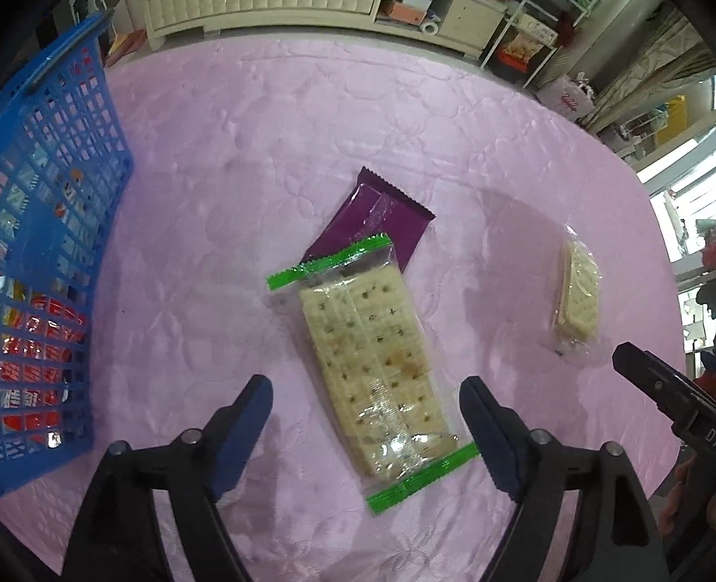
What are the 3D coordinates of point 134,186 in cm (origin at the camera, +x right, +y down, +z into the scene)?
(-14.9, -7.1, 13.8)

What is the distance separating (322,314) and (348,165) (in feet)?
0.316

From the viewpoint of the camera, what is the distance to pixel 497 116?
0.724 ft

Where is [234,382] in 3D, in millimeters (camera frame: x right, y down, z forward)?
(-59, 43, 124)

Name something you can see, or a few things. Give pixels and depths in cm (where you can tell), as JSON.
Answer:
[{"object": "purple packet", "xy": [383, 216], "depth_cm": 15.7}, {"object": "blue basket", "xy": [57, 184]}, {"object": "green-edged cracker pack", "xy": [369, 356], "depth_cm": 13.2}]

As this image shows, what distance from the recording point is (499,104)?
0.755ft

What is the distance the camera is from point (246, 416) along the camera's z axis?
81 millimetres

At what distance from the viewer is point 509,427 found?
0.068 metres

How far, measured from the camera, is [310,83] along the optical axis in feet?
0.607

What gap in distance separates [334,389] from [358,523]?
3.07 inches

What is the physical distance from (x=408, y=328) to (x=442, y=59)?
4.645 feet

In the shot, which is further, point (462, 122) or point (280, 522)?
point (462, 122)

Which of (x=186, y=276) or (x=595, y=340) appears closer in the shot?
(x=186, y=276)

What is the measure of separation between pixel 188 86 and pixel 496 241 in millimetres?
281

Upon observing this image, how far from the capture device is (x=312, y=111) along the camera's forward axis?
0.176 metres

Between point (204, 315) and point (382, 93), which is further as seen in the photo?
point (382, 93)

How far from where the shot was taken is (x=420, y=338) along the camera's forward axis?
0.458ft

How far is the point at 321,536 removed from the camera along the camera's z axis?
4.24 inches
